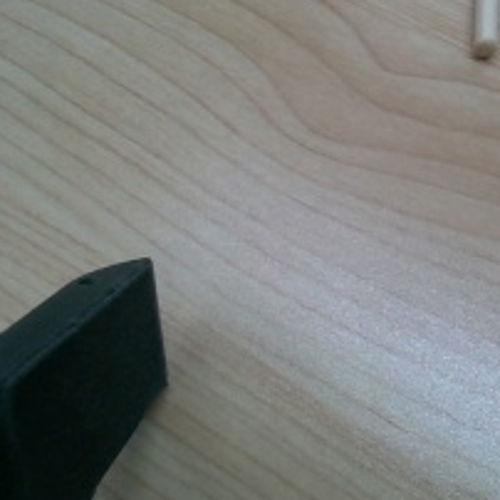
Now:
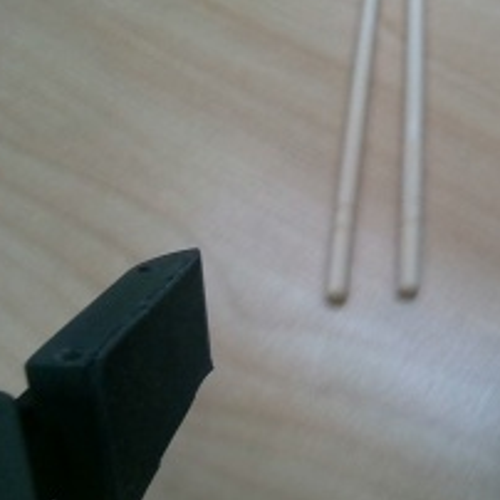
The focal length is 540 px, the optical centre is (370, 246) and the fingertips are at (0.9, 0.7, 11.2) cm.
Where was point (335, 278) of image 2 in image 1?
[483, 32]
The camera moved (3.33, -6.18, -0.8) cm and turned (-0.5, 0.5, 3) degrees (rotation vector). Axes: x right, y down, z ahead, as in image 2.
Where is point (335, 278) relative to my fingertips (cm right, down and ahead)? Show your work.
Match in image 1: (483, 32)
Lens distortion: small
Without the rotation = (483, 32) rotated by (0.5, -0.5, -3) degrees = (467, 21)
Disparity in y = 21 − 278 = -257 px
Pixels from centre = 21 − 246 = -225 px
Depth = (focal length × move down − pixels from centre × move ahead) ÷ disparity = (540 × (-6.18) − (-225) × (-0.8)) ÷ (-257) = (-3337.2 − 180) ÷ (-257) = -3517.2 ÷ (-257) = 13.7 cm
Right of the camera = (x − centre x) × depth ÷ focal length = (335 − 370) × 13.7 ÷ 540 = -0.9 cm
Down from the camera = (y − centre y) × depth ÷ focal length = (278 − 246) × 13.7 ÷ 540 = 0.8 cm
From the fingertips = (right, down, depth) − fingertips = (-0.9, 0.8, 13.7) − (0.9, 0.7, 11.2) = (-1.8, 0.1, 2.5) cm
Between the fingers? no
